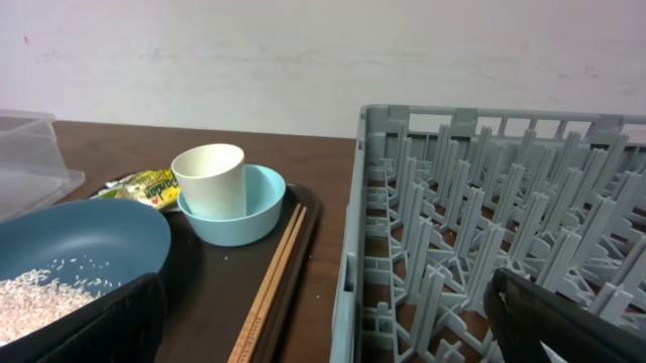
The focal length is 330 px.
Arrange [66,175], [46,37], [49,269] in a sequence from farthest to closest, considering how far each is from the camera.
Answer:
[46,37], [66,175], [49,269]

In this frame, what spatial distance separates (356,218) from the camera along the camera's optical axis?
0.24m

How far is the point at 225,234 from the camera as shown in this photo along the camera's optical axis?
1.113 ft

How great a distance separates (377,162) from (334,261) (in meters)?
0.21

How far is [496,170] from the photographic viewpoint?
16.69 inches

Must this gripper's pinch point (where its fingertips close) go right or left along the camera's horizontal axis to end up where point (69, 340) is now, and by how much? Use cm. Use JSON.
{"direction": "left", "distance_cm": 4.5}

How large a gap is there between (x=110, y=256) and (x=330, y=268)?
0.23 metres

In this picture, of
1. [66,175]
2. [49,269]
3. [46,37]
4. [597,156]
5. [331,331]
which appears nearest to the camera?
[331,331]

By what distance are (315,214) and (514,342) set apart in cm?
32.7

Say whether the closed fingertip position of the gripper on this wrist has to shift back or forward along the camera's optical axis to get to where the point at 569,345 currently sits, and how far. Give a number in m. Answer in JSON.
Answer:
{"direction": "back", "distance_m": 0.031}

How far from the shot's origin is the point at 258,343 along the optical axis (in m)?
0.26

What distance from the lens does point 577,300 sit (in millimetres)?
280

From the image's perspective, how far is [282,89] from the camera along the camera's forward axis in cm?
59.8

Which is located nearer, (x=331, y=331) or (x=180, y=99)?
(x=331, y=331)

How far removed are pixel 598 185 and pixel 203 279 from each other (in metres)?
0.50

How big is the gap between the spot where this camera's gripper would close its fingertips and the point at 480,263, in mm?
214

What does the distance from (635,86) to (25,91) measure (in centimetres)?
112.1

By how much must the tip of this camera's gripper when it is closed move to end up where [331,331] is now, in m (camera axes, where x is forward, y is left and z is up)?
(0.174, -0.010, -0.090)

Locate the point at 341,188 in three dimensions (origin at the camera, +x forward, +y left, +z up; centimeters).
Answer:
(46.4, -3.1, -1.1)

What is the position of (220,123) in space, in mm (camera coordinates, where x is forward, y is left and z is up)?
(650, 198, 112)

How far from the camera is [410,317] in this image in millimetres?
277

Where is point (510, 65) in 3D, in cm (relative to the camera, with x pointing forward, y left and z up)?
(52.0, -30.4, 18.4)

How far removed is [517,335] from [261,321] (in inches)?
9.04

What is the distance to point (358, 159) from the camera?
324 mm

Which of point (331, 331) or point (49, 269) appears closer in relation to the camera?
point (331, 331)

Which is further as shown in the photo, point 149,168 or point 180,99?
point 180,99

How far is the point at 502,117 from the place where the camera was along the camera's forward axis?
1.500 feet
